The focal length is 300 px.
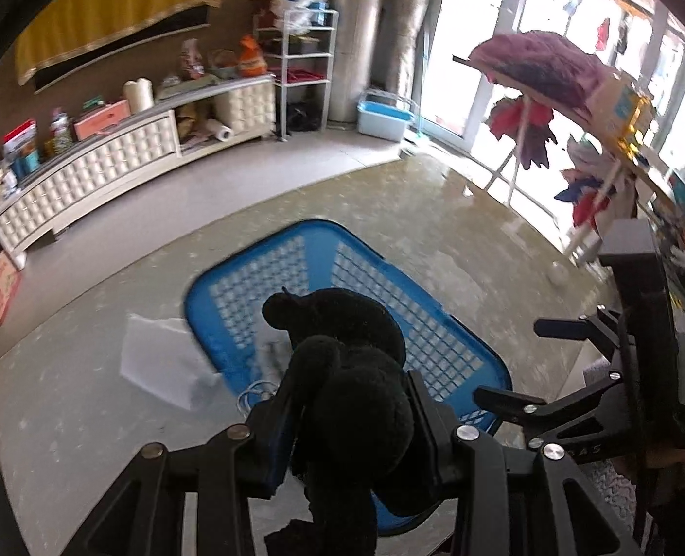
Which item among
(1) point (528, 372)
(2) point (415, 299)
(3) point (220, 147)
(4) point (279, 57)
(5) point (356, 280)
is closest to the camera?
(2) point (415, 299)

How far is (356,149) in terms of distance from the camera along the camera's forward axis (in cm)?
163.7

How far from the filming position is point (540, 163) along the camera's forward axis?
0.787 meters

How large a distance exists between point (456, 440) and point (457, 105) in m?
2.146

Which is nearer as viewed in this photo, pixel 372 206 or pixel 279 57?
pixel 372 206

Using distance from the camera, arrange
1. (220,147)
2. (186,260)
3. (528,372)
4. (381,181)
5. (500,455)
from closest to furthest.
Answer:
1. (500,455)
2. (528,372)
3. (186,260)
4. (381,181)
5. (220,147)

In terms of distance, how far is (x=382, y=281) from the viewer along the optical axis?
290 millimetres

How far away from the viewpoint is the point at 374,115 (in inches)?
64.83

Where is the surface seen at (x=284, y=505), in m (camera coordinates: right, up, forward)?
(-0.062, -0.230, 0.235)

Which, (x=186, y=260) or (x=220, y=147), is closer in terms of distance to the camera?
(x=186, y=260)

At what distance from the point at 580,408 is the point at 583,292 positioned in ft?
1.750

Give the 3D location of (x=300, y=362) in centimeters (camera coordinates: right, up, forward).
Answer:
(-1.4, -2.9, 9.8)

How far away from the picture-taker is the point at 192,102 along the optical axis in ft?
4.393

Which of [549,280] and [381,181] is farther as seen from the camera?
[381,181]

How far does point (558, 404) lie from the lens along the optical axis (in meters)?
0.121

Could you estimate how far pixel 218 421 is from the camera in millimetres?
286

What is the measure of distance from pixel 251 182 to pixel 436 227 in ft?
3.490

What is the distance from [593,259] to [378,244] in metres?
0.713

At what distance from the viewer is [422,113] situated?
6.003ft

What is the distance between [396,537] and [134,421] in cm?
32.8

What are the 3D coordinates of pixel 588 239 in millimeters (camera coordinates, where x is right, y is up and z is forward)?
(782, 141, 708)

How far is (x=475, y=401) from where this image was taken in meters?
0.166
